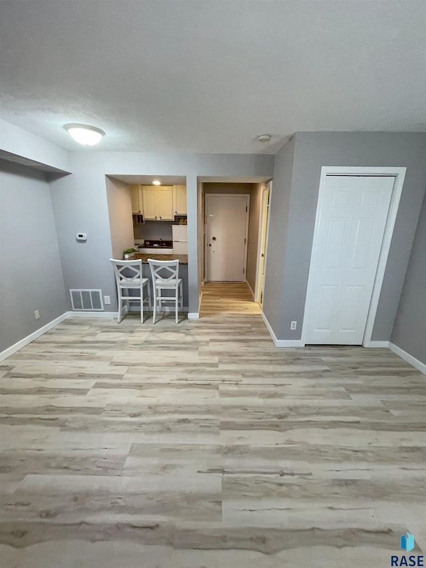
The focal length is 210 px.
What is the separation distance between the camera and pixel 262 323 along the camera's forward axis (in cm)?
343

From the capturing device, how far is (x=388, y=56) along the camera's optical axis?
119 centimetres

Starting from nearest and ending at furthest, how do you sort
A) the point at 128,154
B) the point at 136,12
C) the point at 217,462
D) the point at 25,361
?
the point at 136,12
the point at 217,462
the point at 25,361
the point at 128,154

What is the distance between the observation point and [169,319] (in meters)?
3.54

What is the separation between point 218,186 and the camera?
5027 millimetres

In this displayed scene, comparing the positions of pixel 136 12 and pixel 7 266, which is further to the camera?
pixel 7 266

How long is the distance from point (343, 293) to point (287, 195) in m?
1.37

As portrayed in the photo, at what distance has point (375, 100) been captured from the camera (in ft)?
5.25

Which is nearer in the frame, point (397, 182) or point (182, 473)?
point (182, 473)

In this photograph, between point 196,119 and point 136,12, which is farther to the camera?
point 196,119

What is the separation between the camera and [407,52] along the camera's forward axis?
1.16 meters

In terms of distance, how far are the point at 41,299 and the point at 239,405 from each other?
292 cm

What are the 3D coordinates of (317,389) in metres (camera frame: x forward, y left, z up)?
(2.04, -1.00, -1.01)

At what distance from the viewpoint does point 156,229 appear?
539cm

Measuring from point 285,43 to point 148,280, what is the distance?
300 cm

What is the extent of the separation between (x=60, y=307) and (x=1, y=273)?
3.51ft

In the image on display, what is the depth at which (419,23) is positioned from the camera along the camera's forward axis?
1.00 metres

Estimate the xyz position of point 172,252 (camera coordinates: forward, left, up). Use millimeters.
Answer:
(5094, 965, 766)

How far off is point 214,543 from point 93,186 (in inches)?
150

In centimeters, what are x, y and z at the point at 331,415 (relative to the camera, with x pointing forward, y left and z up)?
(177, -98, -109)

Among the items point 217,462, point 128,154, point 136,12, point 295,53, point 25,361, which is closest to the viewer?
point 136,12

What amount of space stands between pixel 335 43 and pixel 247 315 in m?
3.16

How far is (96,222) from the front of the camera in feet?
10.5
